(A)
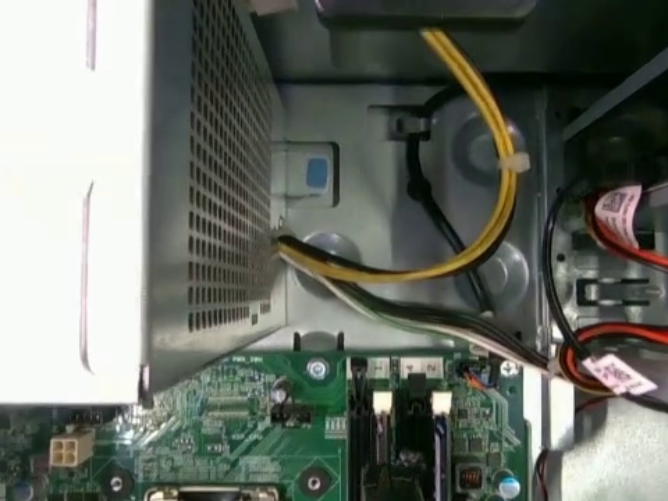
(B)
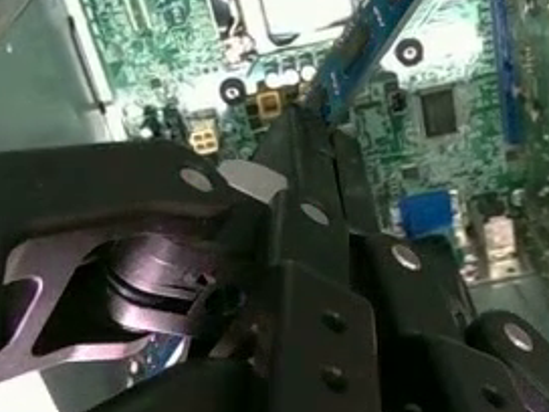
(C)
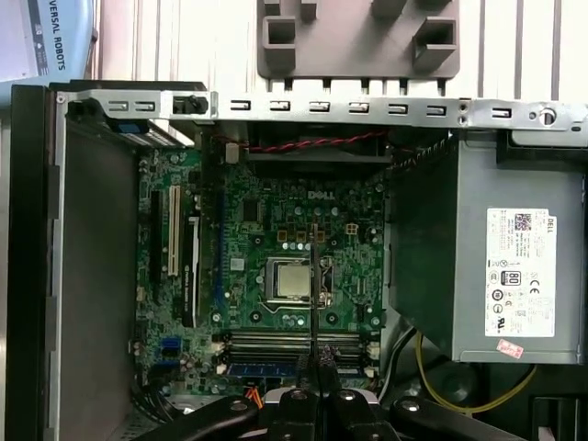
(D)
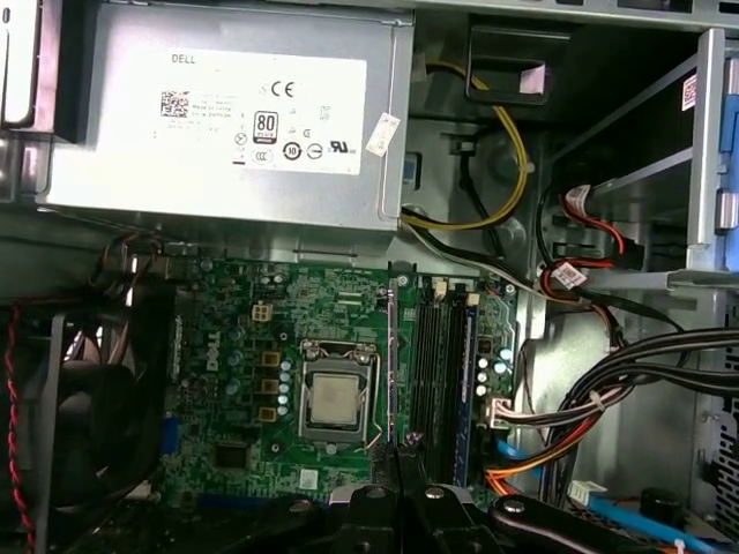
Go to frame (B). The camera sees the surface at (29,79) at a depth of 268 mm.
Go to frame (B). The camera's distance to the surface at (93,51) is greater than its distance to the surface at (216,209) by 216 mm.
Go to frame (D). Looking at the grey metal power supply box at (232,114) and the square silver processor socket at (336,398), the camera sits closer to the grey metal power supply box.
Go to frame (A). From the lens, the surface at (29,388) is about 71 mm away.
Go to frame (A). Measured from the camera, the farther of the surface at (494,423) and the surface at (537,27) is the surface at (494,423).
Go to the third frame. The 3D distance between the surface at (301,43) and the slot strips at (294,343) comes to 301 mm.
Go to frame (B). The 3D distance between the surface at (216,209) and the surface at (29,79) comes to 177 mm.
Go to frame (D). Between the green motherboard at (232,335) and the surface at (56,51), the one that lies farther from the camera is the green motherboard at (232,335).
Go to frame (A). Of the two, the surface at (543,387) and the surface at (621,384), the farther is the surface at (543,387).
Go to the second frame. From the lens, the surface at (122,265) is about 110 mm away.
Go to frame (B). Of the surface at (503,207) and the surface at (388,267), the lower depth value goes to the surface at (388,267).
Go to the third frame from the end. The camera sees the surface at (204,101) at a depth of 339 mm.
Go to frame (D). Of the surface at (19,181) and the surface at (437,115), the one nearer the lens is the surface at (19,181).
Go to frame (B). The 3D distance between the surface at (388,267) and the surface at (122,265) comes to 41 mm.
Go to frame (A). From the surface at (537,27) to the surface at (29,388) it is 169 mm.
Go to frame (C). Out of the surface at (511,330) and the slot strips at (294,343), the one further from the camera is the slot strips at (294,343).
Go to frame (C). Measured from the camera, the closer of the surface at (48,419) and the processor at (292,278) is the surface at (48,419).
